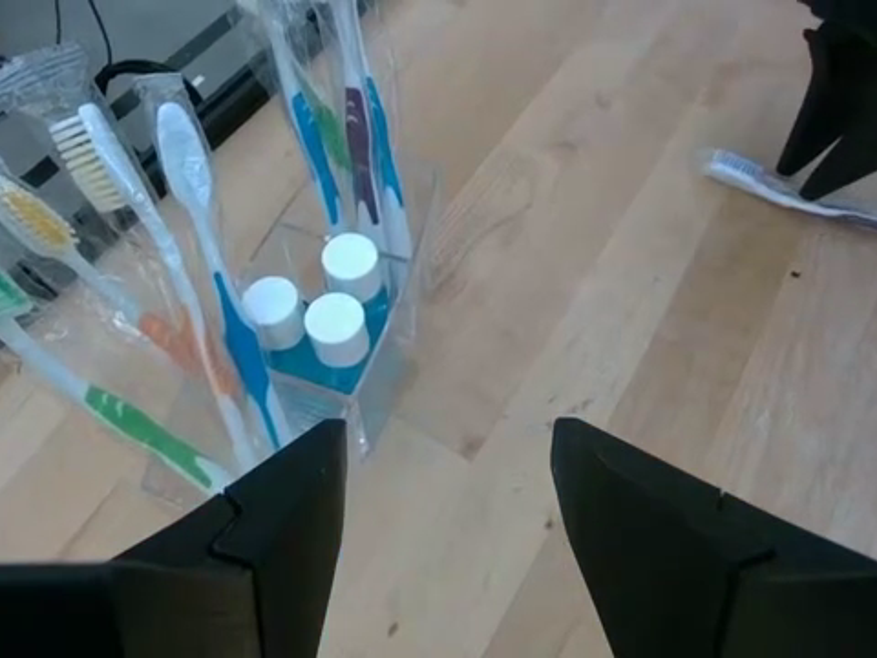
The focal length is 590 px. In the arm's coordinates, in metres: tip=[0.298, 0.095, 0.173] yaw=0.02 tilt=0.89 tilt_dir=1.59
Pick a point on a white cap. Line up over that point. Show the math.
White cap: pixel (337, 322)
Spot straight below the gripper: (420, 585)
Offset right in the picture ~ -0.030 m
Offset up in the picture ~ 0.076 m
Picture right, in the arm's axes = (cos(yaw), sin(yaw)) = (cos(0.02), sin(0.02)) = (1.000, 0.020)
Picture up, in the arm's axes = (-sin(yaw), cos(yaw)) = (-0.020, 1.000)
Move = offset right * picture right + offset up * picture up = -0.030 * (1.000, 0.020) + 0.076 * (-0.020, 1.000) = (-0.032, 0.075) m
New position = tip + move = (0.298, 0.095) + (-0.032, 0.075) = (0.266, 0.170) m
Length of the move = sqrt((-0.032)**2 + 0.075**2) = 0.082 m
Already lined up (within 0.02 m)? 0.082 >= 0.02, so no
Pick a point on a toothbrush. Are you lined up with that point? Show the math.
Toothbrush: pixel (187, 165)
Spot straight below the gripper: (420, 585)
Offset right in the picture ~ -0.075 m
Offset up in the picture ~ 0.102 m
Picture right, in the arm's axes = (cos(yaw), sin(yaw)) = (cos(0.02), sin(0.02)) = (1.000, 0.020)
Picture up, in the arm's axes = (-sin(yaw), cos(yaw)) = (-0.020, 1.000)
Move = offset right * picture right + offset up * picture up = -0.075 * (1.000, 0.020) + 0.102 * (-0.020, 1.000) = (-0.077, 0.100) m
New position = tip + move = (0.298, 0.095) + (-0.077, 0.100) = (0.221, 0.195) m
Length of the move = sqrt((-0.077)**2 + 0.100**2) = 0.126 m
Lined up (within 0.02 m)? 0.126 >= 0.02, so no
